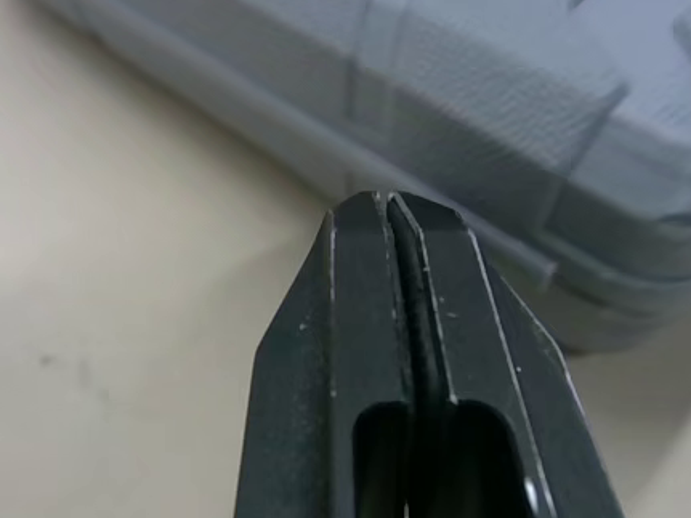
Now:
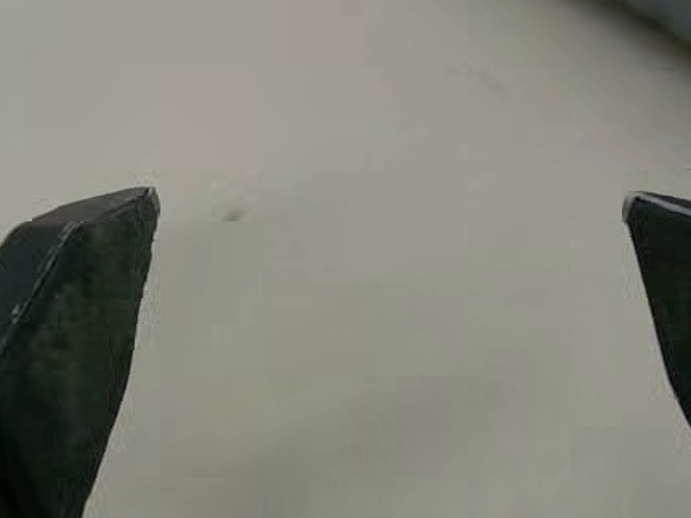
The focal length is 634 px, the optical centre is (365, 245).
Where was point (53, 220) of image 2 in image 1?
on the gripper
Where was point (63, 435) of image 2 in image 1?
on the gripper
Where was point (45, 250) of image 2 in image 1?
on the gripper
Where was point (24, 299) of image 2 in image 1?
on the gripper
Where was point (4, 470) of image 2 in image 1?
on the gripper
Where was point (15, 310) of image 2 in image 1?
on the gripper
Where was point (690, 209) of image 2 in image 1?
on the gripper
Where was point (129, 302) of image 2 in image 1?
on the gripper
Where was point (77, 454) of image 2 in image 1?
on the gripper
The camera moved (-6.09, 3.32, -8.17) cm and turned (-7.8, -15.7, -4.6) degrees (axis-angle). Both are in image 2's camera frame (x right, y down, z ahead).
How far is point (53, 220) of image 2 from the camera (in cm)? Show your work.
Match in image 1: it moves with the camera, so can't triangulate
Depth ≈ 7.3 cm
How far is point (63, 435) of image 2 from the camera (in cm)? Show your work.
Match in image 1: it moves with the camera, so can't triangulate
Depth ≈ 6.6 cm
